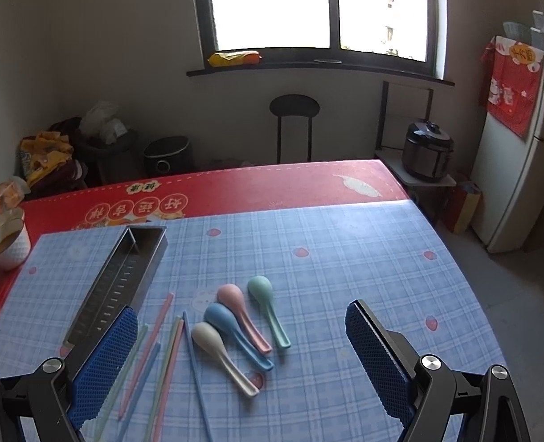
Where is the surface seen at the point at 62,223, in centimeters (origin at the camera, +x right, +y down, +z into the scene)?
(-57.1, -0.2, 59.6)

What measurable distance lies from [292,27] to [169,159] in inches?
38.42

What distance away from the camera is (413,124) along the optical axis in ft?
4.231

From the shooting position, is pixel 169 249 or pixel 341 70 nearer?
pixel 169 249

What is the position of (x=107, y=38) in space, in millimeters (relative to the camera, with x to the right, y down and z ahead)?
(-783, -944, 969)

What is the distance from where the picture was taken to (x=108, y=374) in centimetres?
7.6

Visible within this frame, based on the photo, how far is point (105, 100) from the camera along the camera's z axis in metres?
1.049

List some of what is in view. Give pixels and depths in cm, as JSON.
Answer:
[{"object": "blue checked tablecloth", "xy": [333, 250], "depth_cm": 51.5}]

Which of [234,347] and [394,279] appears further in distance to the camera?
[394,279]

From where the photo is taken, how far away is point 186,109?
128.6 centimetres

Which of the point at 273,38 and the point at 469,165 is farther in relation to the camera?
the point at 469,165

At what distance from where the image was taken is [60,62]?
0.960 m

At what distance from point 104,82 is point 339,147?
4.424 feet

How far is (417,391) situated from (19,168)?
1.402m

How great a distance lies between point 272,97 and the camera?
1.318 meters

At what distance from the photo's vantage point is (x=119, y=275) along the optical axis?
1.520 ft

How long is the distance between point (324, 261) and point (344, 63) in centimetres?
119.3

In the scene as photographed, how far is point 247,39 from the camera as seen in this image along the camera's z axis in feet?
4.082
